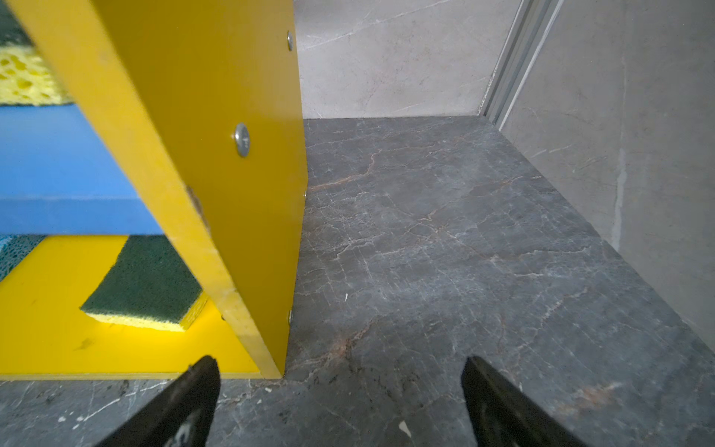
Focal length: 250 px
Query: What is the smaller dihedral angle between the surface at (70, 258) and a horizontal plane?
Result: 0°.
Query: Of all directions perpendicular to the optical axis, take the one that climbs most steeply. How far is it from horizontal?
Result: 44°.
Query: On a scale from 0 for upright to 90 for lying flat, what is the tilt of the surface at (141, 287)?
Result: 83°.
